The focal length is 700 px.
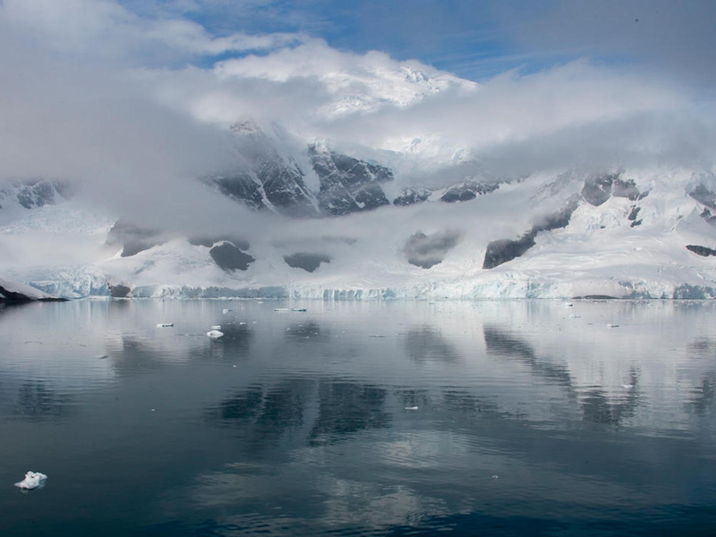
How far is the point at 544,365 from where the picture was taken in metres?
32.5

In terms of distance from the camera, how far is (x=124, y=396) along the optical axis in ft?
76.5

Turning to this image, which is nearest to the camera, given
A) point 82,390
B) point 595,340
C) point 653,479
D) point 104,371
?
point 653,479

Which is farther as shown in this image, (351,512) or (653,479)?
(653,479)

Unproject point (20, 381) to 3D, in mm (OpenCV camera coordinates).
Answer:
(-12836, 4316, 26052)

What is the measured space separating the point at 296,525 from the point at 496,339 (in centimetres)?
3640

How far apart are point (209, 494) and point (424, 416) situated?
28.2 feet

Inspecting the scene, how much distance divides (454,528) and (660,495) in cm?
470

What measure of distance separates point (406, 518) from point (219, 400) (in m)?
11.6

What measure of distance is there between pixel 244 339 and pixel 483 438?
29.7 metres

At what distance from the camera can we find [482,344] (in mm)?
43007

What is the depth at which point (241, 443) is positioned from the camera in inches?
682

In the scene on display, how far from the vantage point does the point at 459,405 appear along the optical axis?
73.2 ft

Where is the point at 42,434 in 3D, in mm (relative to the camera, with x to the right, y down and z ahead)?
(-8212, 4332, 17825)

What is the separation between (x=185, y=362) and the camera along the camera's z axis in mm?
32293

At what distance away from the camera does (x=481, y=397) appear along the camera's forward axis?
23.9 metres

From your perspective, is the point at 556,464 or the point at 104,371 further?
the point at 104,371

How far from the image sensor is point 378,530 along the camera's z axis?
11996 mm

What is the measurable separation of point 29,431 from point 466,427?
38.2 feet

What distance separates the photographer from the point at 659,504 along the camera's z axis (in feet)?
44.7

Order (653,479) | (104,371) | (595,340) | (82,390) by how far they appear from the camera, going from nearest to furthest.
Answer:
(653,479) → (82,390) → (104,371) → (595,340)

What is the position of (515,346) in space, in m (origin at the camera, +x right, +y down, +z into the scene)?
(9.22, 4.60, 41.69)

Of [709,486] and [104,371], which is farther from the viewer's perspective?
[104,371]
